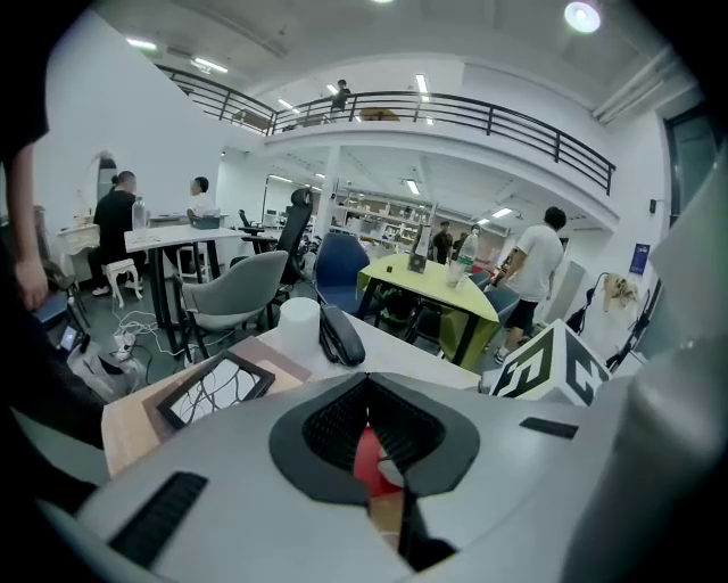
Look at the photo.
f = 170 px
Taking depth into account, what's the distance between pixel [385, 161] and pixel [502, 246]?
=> 4.06m
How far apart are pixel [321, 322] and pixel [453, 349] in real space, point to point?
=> 0.75m
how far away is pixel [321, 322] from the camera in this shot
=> 0.42m
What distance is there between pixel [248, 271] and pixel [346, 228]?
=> 3.21m
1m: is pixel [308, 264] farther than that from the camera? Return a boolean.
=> true
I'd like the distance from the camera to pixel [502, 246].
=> 4.22m
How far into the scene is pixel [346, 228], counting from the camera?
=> 3.48m
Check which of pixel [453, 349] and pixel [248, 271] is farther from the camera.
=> pixel [453, 349]
